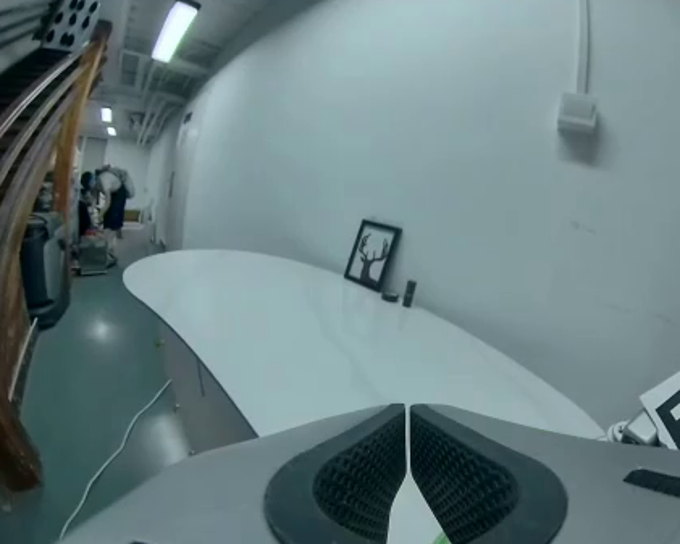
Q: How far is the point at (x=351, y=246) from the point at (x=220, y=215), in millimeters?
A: 1227 millimeters
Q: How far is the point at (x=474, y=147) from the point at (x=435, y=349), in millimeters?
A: 519 millimeters
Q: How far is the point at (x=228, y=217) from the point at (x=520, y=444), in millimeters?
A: 1739 millimeters
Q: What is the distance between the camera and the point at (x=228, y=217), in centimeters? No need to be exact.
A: 156 centimeters
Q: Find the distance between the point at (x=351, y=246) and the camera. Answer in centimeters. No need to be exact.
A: 84 centimeters
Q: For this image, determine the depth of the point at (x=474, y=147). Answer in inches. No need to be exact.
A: 21 inches
